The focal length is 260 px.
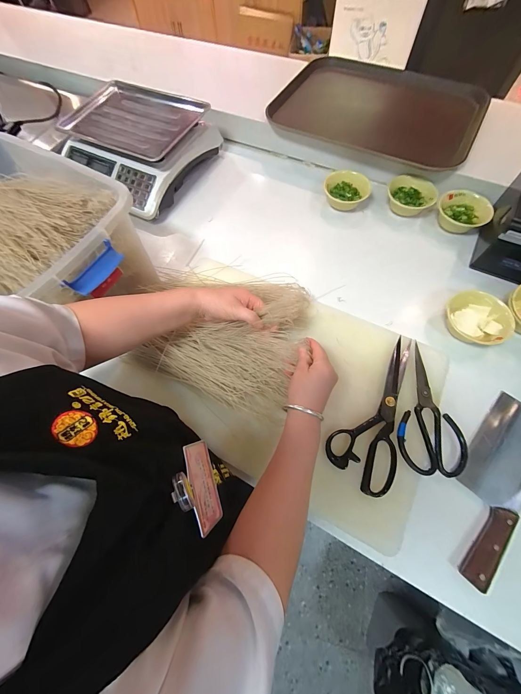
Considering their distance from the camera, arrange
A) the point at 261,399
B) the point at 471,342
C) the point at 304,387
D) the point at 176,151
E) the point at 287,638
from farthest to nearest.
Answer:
the point at 287,638
the point at 176,151
the point at 471,342
the point at 261,399
the point at 304,387

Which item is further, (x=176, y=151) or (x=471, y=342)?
(x=176, y=151)

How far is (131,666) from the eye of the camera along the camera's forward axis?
0.158 meters

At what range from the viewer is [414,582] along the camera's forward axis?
1.228 ft

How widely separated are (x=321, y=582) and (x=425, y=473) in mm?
990

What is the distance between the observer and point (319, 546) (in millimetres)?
1097

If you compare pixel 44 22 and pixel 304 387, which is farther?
pixel 44 22

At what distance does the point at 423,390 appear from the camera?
0.453 m

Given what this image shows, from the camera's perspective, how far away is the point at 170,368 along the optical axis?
471mm

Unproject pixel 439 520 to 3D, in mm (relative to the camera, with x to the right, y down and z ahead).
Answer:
(271, 262, 399)

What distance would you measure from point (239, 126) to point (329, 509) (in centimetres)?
94.4

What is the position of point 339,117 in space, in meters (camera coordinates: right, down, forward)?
(0.235, -0.679, 0.779)

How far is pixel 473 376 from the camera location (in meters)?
0.482

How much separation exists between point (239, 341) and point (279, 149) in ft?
2.042

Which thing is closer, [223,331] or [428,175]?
[223,331]

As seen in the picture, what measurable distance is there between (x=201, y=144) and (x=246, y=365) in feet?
1.987

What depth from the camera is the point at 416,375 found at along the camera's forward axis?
464mm

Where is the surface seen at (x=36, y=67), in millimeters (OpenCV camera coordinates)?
(-747, -934, 880)

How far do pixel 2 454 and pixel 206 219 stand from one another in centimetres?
63.0

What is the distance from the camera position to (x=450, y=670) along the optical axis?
2.223 feet

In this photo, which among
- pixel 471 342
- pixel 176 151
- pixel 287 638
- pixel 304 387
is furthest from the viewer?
pixel 287 638

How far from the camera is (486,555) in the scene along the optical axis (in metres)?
0.366
